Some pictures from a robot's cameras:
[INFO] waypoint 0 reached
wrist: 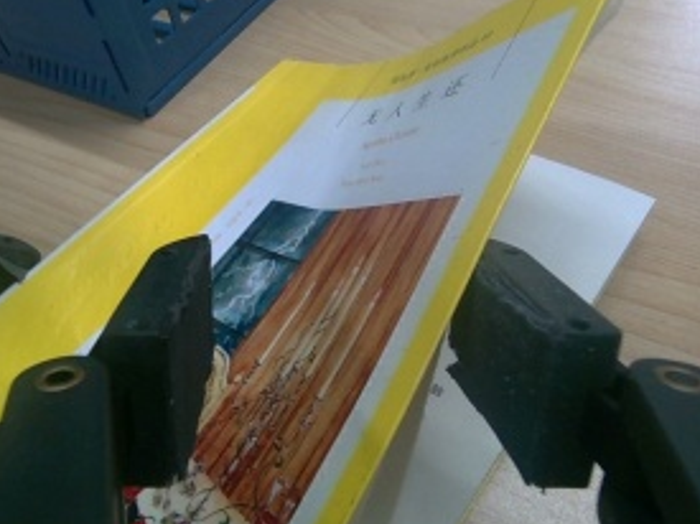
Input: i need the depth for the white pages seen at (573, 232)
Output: Roughly 179 millimetres from the viewpoint.
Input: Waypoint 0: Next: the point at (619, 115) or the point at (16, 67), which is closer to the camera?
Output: I'd say the point at (619, 115).
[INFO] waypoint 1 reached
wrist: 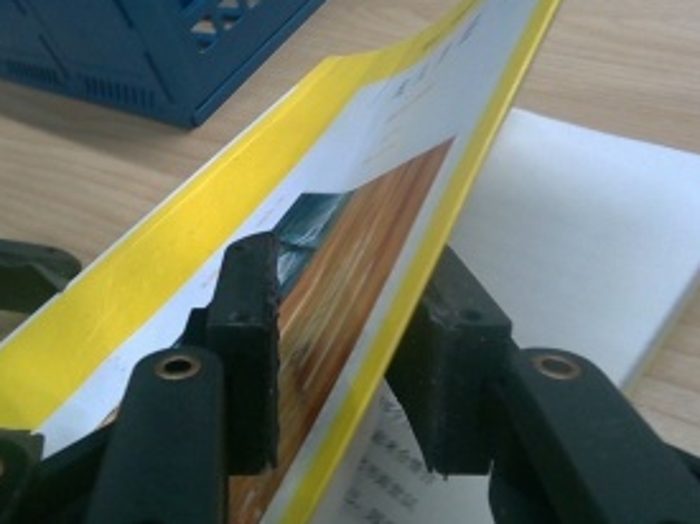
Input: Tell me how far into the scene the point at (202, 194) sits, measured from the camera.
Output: Roughly 186 millimetres from the viewpoint.
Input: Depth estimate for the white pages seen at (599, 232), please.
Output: 160 millimetres, roughly.
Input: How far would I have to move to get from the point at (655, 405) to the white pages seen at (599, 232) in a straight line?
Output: It's about 50 millimetres.
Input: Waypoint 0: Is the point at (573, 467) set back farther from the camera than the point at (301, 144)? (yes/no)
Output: no
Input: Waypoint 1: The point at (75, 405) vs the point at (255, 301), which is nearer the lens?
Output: Going with the point at (255, 301).
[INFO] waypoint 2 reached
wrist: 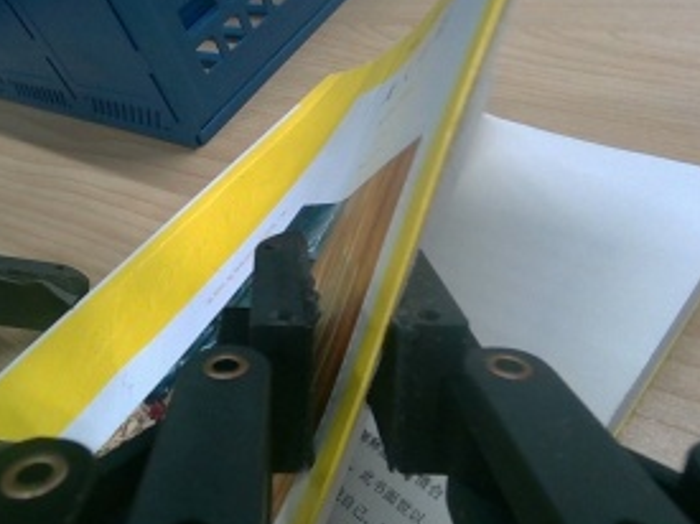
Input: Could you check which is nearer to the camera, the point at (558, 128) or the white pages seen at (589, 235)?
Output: Pretty sure it's the white pages seen at (589, 235).
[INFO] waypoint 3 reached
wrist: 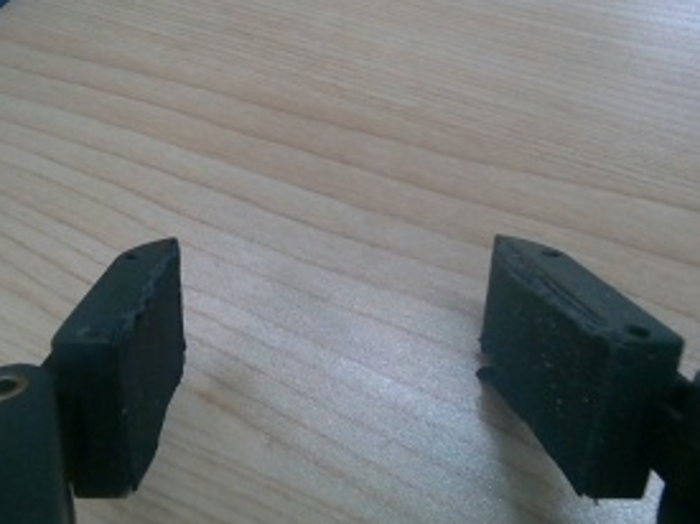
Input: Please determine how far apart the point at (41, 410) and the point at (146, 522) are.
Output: roughly 51 millimetres
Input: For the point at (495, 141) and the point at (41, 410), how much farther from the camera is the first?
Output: Roughly 80 millimetres.
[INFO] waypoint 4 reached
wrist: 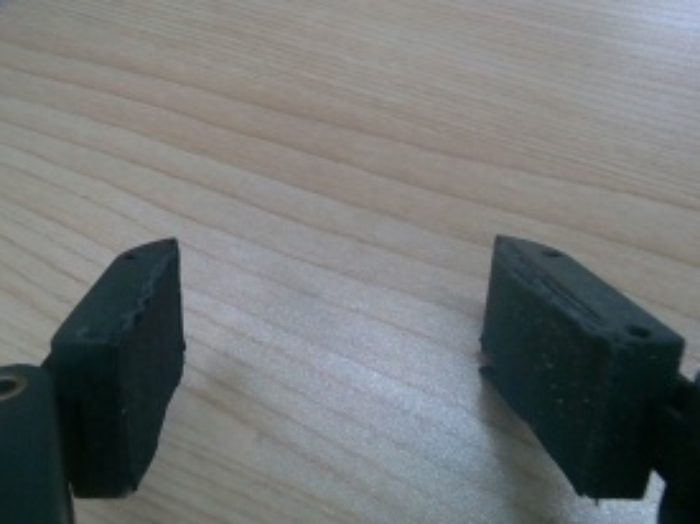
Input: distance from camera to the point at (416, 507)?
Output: Roughly 98 millimetres from the viewpoint.
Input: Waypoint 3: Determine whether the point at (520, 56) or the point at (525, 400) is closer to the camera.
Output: The point at (525, 400) is nearer.
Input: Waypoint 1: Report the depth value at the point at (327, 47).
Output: The camera is 253 millimetres from the point at (327, 47).
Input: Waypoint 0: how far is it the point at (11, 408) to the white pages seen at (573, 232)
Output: Just about 163 millimetres.
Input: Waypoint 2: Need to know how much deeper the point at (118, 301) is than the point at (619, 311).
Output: Around 28 millimetres deeper.
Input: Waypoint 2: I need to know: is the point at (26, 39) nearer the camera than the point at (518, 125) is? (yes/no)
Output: no
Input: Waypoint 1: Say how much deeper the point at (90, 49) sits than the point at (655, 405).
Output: The gap is 99 millimetres.
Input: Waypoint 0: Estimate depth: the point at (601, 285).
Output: Its depth is about 168 millimetres.
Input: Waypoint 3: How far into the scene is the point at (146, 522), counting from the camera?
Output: The camera is 99 millimetres from the point at (146, 522).
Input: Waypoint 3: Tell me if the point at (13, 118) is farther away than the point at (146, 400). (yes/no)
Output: yes
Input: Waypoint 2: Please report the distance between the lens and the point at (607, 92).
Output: I'd estimate 200 millimetres.
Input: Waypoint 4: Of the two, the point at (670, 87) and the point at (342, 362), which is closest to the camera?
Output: Looks like the point at (342, 362).
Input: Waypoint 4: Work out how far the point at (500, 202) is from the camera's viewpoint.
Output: Around 129 millimetres.
